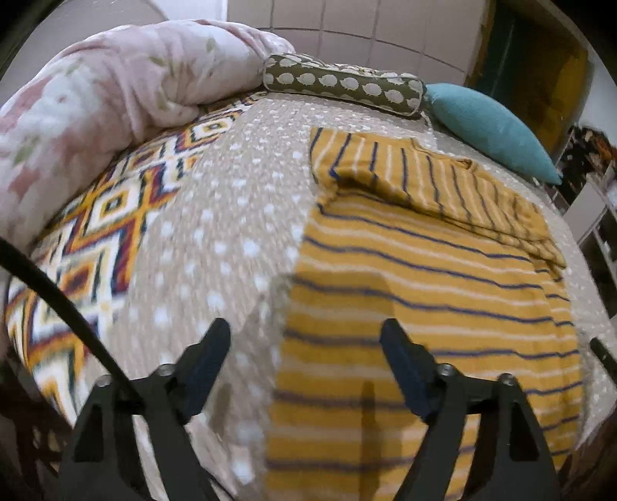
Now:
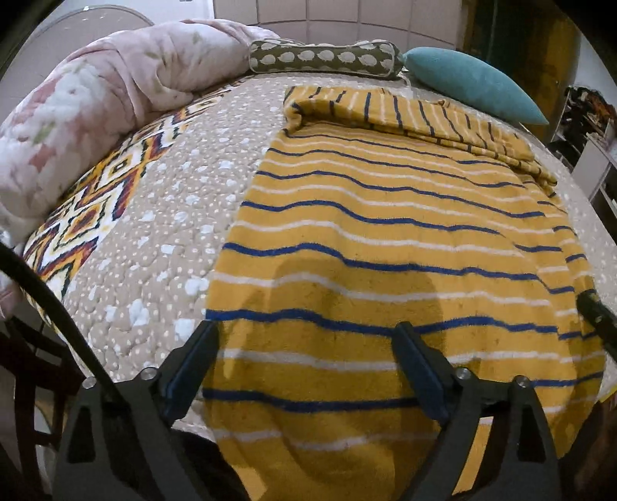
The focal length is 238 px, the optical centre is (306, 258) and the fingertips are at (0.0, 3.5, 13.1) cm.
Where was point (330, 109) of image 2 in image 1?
[372, 183]
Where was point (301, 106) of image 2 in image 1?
[341, 176]
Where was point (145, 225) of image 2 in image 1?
[163, 337]
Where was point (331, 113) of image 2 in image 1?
[372, 186]
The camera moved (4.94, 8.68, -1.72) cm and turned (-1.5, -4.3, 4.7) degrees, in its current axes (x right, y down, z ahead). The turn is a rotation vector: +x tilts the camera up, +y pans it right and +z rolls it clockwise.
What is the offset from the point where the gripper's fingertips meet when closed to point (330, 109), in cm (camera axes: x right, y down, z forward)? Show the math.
In image 1: (372, 183)
Lens distortion: too large to triangulate
Estimated depth ≈ 25.3 cm
Right of the camera ≈ 3.0 cm
Down from the camera ≈ -18.5 cm
From the fingertips = (right, down, depth) - fingertips = (3.0, -18.5, 25.3) - (0.0, 3.5, 13.1) = (3.0, -22.0, 12.2) cm
Is that point where the fingertips would close? no
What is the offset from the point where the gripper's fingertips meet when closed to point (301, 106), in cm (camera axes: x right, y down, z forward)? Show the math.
In image 1: (341, 176)
Lens distortion: too large to triangulate
Estimated depth ≈ 25.5 cm
Right of the camera ≈ -0.6 cm
Down from the camera ≈ -19.2 cm
From the fingertips = (right, down, depth) - fingertips = (-0.6, -19.2, 25.5) - (0.0, 3.5, 13.1) = (-0.6, -22.7, 12.4) cm
Is that point where the fingertips would close? no
